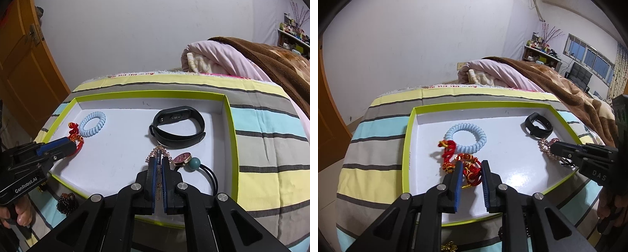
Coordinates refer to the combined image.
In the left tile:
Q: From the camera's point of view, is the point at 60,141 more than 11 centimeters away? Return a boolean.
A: true
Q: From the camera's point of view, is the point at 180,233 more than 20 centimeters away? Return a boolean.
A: false
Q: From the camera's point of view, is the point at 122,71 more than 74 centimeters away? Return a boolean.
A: true
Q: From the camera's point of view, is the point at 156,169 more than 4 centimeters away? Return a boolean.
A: true
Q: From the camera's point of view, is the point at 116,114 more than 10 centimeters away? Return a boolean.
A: true
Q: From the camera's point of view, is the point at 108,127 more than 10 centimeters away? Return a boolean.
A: true
